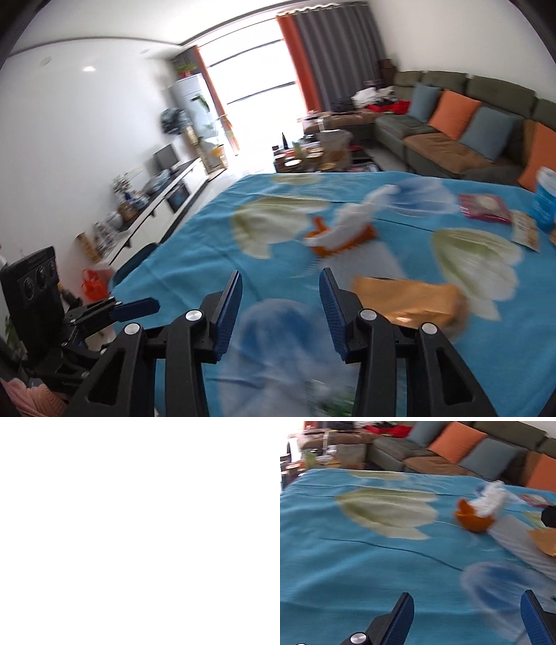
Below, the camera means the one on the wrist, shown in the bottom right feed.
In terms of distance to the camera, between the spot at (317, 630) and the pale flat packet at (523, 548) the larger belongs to the pale flat packet at (523, 548).
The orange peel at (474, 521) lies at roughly 28.4 cm from the camera.
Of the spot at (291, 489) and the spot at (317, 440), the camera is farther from the spot at (317, 440).
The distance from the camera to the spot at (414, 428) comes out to 225.1 cm.
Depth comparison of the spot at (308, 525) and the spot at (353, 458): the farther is the spot at (353, 458).
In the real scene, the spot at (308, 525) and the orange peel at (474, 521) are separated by 22.1 cm, point to point.
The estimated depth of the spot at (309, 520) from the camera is 26.3 cm.
